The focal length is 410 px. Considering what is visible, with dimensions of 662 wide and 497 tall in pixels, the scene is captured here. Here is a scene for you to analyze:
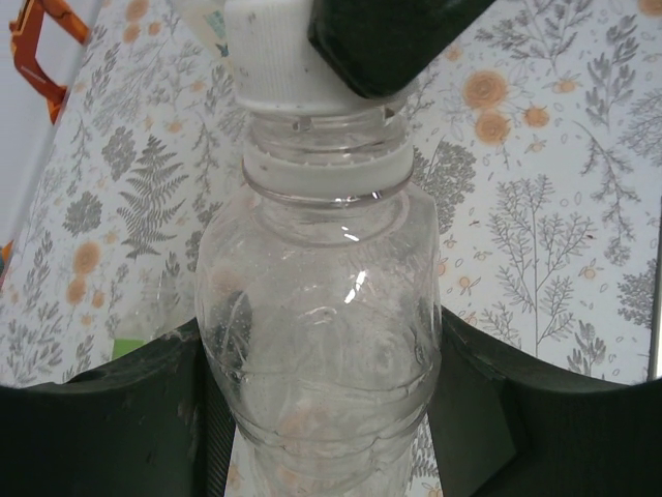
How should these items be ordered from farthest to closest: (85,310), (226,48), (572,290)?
(85,310) → (226,48) → (572,290)

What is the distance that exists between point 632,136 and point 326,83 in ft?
1.255

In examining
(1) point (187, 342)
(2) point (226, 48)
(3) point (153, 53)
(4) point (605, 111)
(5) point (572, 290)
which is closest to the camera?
(1) point (187, 342)

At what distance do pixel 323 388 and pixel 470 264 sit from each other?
30.3 centimetres

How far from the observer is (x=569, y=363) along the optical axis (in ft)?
1.031

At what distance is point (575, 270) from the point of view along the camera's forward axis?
327 mm

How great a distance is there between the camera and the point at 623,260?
0.319 metres

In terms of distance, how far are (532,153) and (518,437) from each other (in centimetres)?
34.7

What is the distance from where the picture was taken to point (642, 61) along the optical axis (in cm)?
34.7

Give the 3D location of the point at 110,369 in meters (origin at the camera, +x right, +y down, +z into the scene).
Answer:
(-0.040, 0.022, 0.074)

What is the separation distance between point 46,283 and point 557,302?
567 millimetres

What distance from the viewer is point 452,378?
97 millimetres

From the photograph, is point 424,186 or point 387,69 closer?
point 387,69

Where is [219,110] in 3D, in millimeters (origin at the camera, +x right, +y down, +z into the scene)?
(-128, -165, 480)

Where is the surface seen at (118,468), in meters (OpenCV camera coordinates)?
(-0.031, 0.033, 0.060)

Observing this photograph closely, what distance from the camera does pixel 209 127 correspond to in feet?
1.570

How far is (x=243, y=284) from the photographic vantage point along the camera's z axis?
8.3 centimetres

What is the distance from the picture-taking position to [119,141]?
0.520 meters

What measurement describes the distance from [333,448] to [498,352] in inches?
1.64

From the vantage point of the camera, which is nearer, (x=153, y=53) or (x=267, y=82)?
(x=267, y=82)

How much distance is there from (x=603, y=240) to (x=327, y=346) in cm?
33.7

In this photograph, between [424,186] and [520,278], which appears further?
[424,186]

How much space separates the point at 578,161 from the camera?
34.5cm
